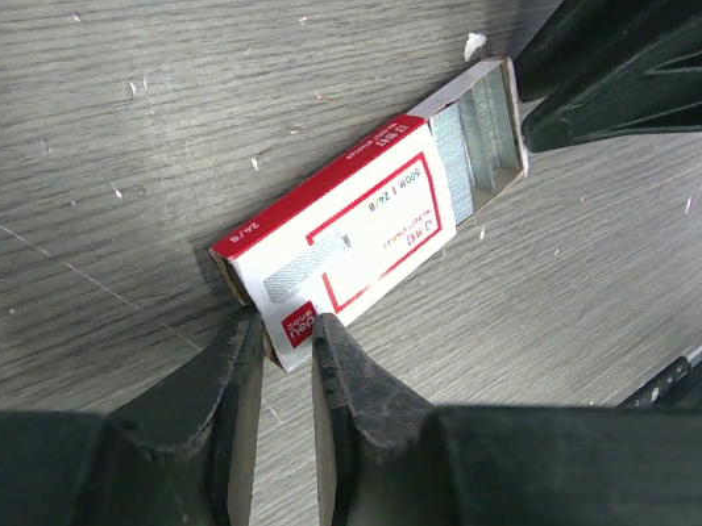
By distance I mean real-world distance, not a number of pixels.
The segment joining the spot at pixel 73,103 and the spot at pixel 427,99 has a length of 9.8cm.
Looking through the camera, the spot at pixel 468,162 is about 17.5cm away.
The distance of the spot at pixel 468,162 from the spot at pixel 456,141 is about 0.9cm.
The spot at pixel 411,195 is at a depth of 15.8cm.
